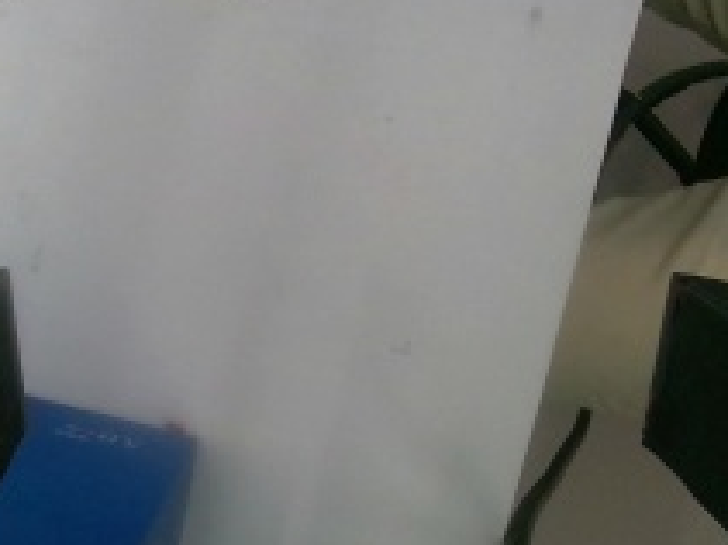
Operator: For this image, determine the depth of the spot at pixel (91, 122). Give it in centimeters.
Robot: 30.5 cm
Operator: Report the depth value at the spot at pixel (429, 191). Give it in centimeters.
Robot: 31.5 cm
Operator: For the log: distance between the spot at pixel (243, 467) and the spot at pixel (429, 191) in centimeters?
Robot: 14.1 cm
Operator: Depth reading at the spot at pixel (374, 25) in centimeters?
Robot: 30.8 cm
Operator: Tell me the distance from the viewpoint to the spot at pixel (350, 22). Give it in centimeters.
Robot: 30.8 cm
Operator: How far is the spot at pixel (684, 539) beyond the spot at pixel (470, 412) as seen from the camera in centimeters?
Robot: 69.9 cm
